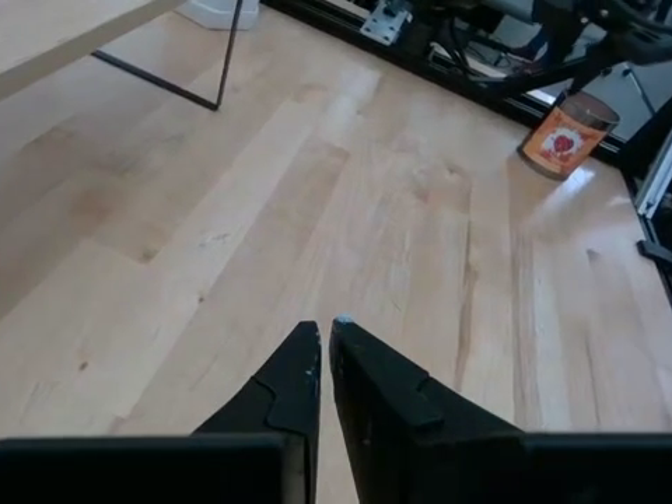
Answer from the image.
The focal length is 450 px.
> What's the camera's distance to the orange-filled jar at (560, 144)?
56.3 cm
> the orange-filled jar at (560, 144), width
6.9 cm
